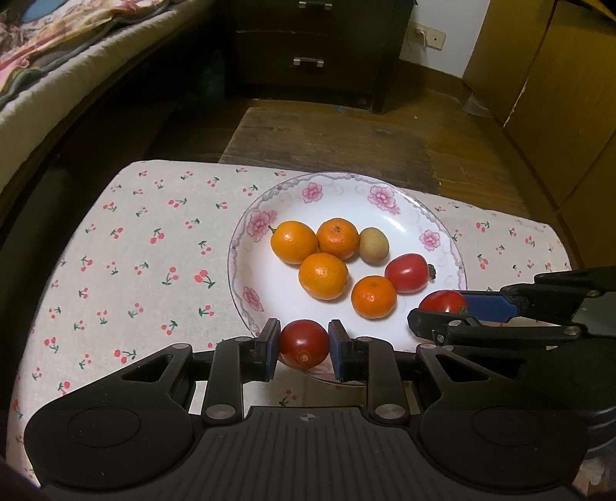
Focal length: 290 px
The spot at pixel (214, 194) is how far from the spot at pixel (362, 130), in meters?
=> 0.24 m
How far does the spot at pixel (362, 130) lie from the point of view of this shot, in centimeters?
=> 38 cm
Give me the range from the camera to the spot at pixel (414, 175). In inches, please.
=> 13 in
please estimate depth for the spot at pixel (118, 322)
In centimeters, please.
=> 19 cm
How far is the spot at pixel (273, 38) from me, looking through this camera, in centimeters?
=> 67 cm
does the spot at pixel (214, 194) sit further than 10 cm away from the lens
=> Yes
